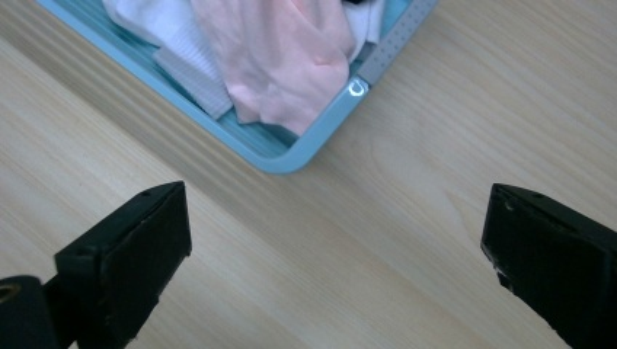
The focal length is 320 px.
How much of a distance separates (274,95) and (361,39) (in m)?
0.07

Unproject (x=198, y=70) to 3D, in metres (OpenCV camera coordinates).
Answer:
(-0.079, -0.075, 0.228)

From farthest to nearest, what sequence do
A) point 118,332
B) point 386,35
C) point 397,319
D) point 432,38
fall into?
point 432,38, point 397,319, point 386,35, point 118,332

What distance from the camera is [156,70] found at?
9.37 inches

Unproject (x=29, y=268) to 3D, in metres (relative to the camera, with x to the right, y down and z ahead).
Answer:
(-0.200, 0.068, 0.226)

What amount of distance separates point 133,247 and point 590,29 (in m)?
0.34

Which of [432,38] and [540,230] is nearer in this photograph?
[540,230]

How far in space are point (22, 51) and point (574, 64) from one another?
0.43 meters

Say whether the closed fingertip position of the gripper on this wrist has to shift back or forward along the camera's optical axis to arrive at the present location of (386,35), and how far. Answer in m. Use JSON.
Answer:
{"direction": "forward", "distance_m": 0.046}

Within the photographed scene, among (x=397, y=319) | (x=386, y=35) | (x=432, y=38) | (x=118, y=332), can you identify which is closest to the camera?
(x=118, y=332)

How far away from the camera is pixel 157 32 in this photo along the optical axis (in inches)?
9.32

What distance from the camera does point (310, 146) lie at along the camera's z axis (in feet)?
0.49

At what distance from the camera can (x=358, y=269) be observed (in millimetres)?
229

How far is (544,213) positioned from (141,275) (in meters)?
0.09

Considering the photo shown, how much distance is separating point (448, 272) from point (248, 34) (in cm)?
21.8

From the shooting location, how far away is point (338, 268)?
229mm

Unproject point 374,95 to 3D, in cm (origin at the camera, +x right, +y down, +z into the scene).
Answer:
(5.1, -6.0, 24.2)

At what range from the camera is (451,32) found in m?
0.25

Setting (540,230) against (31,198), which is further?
(31,198)

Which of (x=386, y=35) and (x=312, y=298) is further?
(x=312, y=298)

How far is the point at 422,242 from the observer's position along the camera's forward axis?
0.23m

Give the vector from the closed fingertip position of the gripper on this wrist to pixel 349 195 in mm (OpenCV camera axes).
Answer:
(22, 9, 122)

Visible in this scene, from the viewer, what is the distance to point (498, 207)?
84 mm

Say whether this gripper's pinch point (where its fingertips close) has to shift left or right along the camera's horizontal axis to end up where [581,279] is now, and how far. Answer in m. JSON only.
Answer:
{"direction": "right", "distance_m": 0.045}

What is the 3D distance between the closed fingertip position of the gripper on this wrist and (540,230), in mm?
61

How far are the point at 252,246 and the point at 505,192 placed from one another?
0.591 feet

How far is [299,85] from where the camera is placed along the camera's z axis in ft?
0.70
